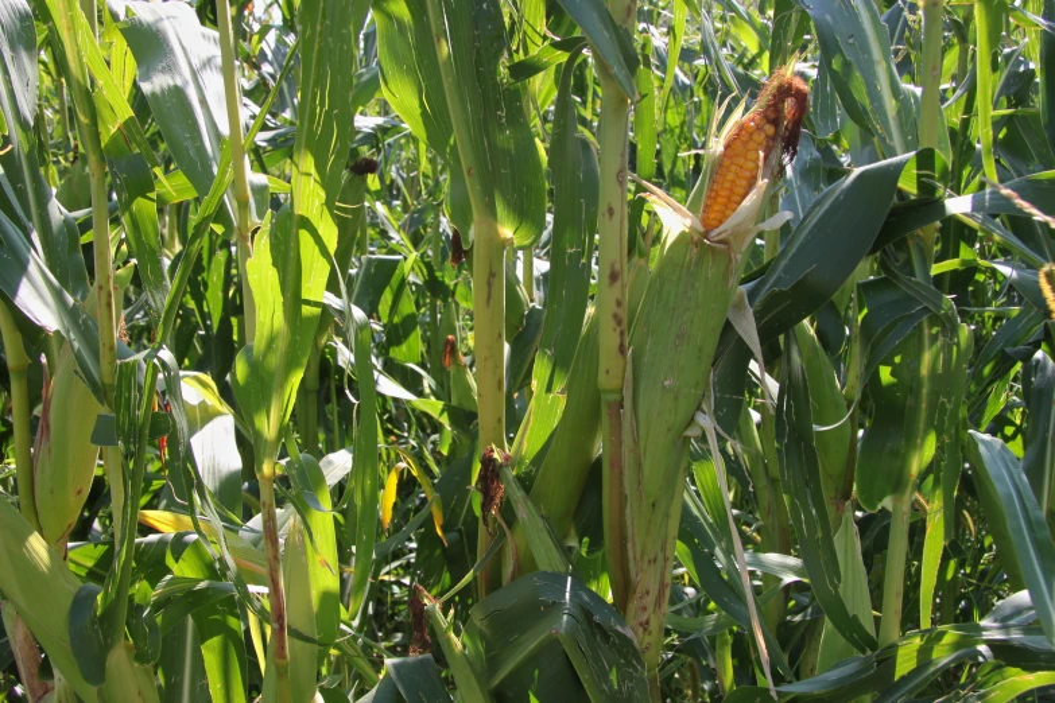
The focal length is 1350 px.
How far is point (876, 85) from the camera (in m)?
0.71
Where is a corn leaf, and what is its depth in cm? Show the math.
Position in the image: (810, 500)
Endpoints: (786, 338), (856, 648)
Span in the image = √((856 − 786)² + (648 − 338)²) = 318 px
True span ≈ 16.7 cm
Depth = focal length × true span / span in the image = 1350 × 16.7 / 318 = 70.9 cm
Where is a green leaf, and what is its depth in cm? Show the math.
Position in the image: (566, 239)
Endpoints: (558, 389), (577, 50)
Span in the image = √((577 − 558)² + (389 − 50)²) = 340 px
True span ≈ 18.6 cm
Depth = focal length × true span / span in the image = 1350 × 18.6 / 340 = 73.9 cm
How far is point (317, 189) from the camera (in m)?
0.66
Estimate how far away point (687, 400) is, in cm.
65.7
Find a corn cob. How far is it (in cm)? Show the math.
Position in the image: (687, 340)
Endpoints: (650, 674), (774, 76)
Span in the image = √((774 − 650)² + (674 − 76)²) = 611 px
True span ≈ 29.7 cm
Depth = focal length × true span / span in the image = 1350 × 29.7 / 611 = 65.6 cm
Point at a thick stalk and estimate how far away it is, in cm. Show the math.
Position in the image: (274, 579)
Endpoints: (266, 458), (284, 700)
Span in the image = √((284 − 266)² + (700 − 458)²) = 243 px
True span ≈ 12.5 cm
Depth = focal length × true span / span in the image = 1350 × 12.5 / 243 = 69.4 cm
